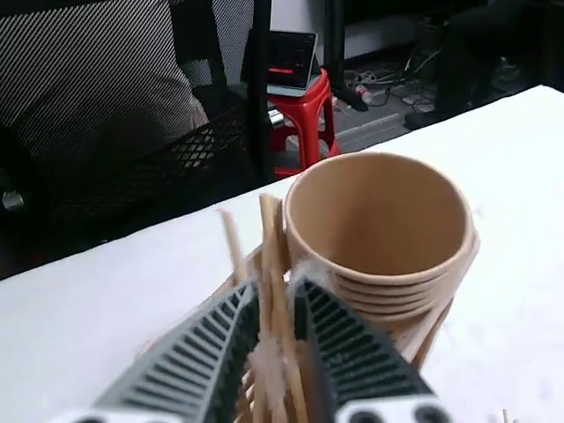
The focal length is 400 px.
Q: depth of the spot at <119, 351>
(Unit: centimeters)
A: Around 30.4 centimeters.
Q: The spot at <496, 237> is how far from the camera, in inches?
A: I'd estimate 13.5 inches.
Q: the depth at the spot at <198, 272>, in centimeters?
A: Its depth is about 34.3 centimeters.
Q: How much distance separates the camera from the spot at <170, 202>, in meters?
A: 0.664 meters or so.
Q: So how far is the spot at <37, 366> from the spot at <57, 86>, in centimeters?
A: approx 34.9 centimeters
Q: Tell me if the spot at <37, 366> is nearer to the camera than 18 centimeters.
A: no
